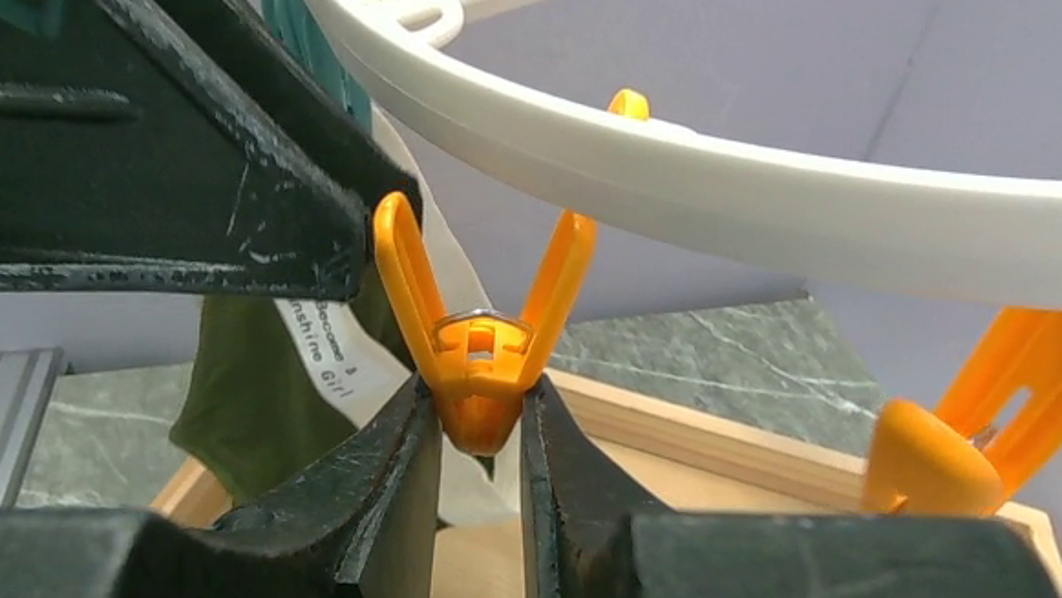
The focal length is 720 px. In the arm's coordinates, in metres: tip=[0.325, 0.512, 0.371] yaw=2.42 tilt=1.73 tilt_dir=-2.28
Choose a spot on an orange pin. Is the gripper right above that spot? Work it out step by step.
Orange pin: at (483, 359)
Where the gripper would land: (479, 387)
Error right in the image ≈ 0.000 m
Error up in the image ≈ -0.012 m (as if seen from straight overhead; perspective puts the point's pixel above the landing spot)
Image right, in the arm's axes = (cos(yaw), sin(yaw)) = (cos(2.42), sin(2.42)) = (-0.751, 0.661)
Image up, in the arm's axes = (-sin(yaw), cos(yaw)) = (-0.661, -0.751)
Move = error right × image right + error up × image up = 0.000 × (-0.751, 0.661) + (-0.012) × (-0.661, -0.751) = (0.008, 0.009) m
Target = tip + move = (0.325, 0.512) + (0.008, 0.009) = (0.333, 0.521) m
Distance to move = √(0.008² + 0.009²) = 0.012 m
Lined up (within 0.02 m)? 0.012 < 0.02, so yes
